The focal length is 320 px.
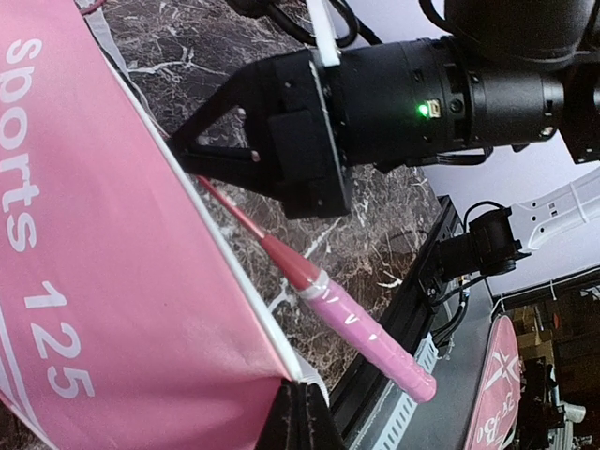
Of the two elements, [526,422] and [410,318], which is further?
[526,422]

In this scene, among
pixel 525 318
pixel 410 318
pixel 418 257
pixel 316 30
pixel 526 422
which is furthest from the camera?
pixel 525 318

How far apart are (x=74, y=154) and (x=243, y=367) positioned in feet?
0.309

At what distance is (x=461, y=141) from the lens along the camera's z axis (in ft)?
0.405

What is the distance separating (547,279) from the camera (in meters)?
0.555

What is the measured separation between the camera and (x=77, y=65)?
98 mm

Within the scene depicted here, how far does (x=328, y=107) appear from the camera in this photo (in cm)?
11.5

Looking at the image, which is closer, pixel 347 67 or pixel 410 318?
pixel 347 67

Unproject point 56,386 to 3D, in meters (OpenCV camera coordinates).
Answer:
(-0.086, 0.059, 0.086)

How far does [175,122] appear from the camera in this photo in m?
0.245

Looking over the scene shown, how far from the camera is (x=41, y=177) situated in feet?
0.295

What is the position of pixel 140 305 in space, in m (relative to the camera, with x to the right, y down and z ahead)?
(-0.050, 0.026, 0.096)

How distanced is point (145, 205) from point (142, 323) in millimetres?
39

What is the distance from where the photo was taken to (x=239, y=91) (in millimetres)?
128

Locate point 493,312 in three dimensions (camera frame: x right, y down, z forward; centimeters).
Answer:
(46.4, 19.9, 62.4)

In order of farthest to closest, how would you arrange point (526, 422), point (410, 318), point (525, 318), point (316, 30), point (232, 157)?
point (525, 318) > point (526, 422) > point (410, 318) > point (232, 157) > point (316, 30)

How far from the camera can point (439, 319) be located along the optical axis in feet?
1.421

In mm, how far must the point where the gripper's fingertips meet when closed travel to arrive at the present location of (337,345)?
203

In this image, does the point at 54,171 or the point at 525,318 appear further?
the point at 525,318

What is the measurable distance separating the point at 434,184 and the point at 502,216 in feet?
0.954

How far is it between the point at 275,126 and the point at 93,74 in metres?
0.076

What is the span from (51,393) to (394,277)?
1.210ft

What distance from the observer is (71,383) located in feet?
0.287

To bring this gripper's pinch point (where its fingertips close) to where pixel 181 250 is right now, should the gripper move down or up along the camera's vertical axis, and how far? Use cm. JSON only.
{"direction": "up", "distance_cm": 4.6}

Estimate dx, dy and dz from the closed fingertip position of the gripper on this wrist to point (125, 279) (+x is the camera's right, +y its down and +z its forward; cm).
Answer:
(-5.8, -3.6, 0.4)

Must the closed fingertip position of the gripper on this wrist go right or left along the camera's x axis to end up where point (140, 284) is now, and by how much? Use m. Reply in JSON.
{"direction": "left", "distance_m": 0.053}

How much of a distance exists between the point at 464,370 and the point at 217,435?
19.73 inches
